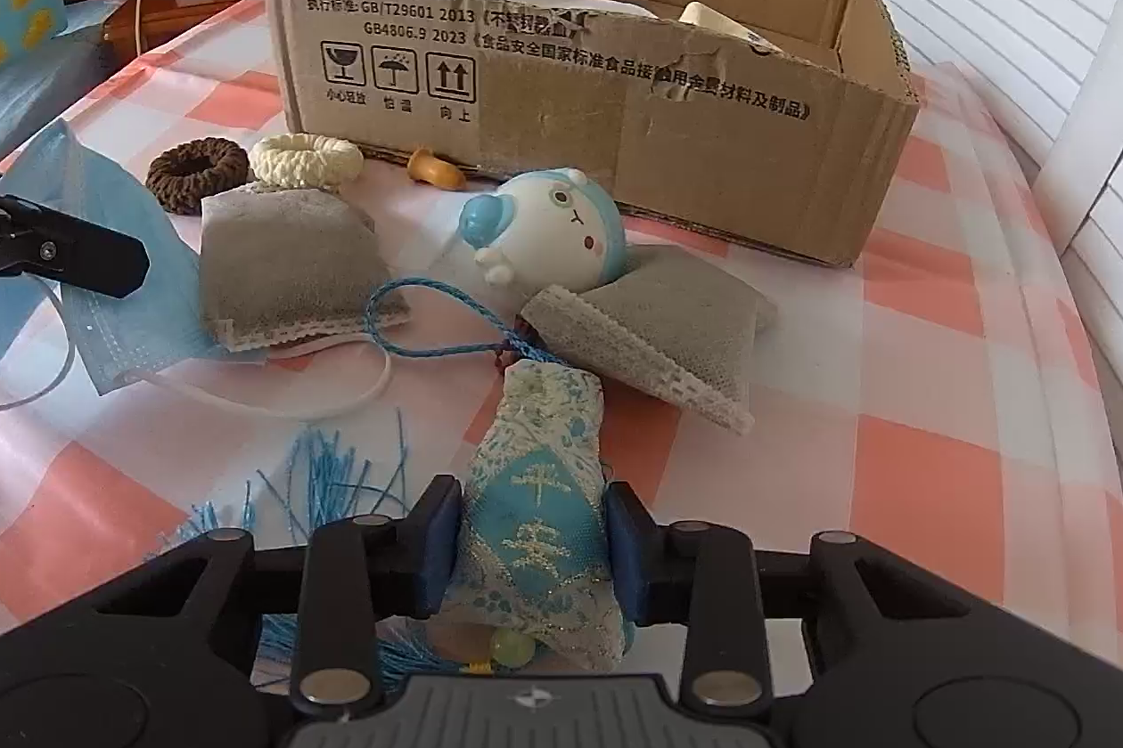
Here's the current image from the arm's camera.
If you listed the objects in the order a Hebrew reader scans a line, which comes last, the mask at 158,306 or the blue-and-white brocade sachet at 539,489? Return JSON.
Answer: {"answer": "the mask"}
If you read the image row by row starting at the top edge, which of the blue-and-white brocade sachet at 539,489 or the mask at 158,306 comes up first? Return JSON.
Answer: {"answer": "the mask"}
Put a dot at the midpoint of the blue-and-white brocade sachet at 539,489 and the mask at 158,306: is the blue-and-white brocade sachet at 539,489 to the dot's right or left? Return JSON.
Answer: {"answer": "right"}
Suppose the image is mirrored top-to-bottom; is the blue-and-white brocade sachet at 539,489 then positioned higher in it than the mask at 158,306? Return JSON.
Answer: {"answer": "yes"}
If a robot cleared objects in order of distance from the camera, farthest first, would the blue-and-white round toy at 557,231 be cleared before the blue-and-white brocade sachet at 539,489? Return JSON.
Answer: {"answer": "yes"}
